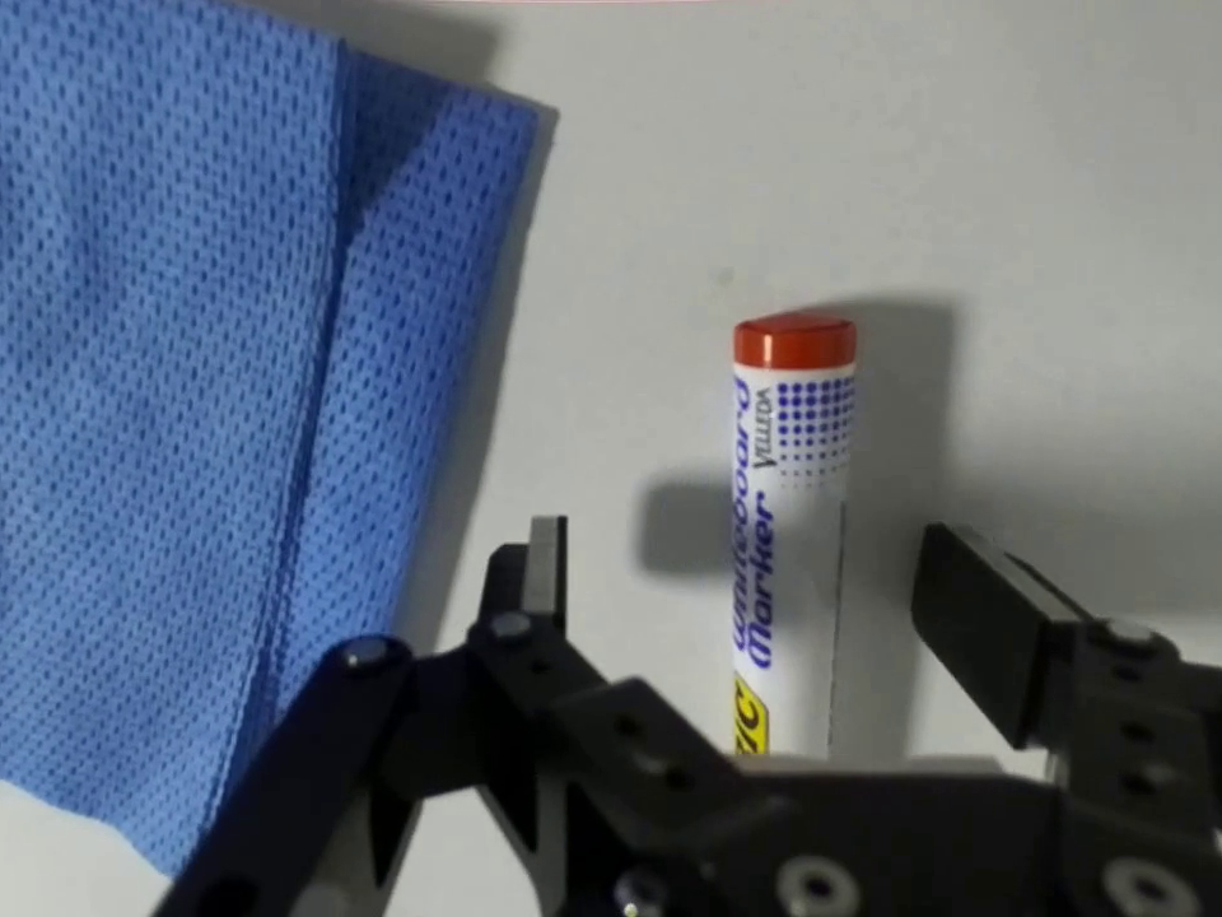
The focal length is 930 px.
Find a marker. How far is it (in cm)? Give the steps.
Position in the image: (792, 345)
Endpoints: (731, 533), (842, 535)
Apparent size = √((842 - 731)² + (535 - 533)²) = 111 px
Actual size ≈ 1.9 cm
Distance from the camera = focal length · actual size / apparent size = 930 · 1.9 / 111 = 15.9 cm
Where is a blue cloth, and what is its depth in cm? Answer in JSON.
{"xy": [175, 205], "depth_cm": 17.3}
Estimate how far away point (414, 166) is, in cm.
16.7
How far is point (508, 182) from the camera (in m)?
0.167
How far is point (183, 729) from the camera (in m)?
0.216
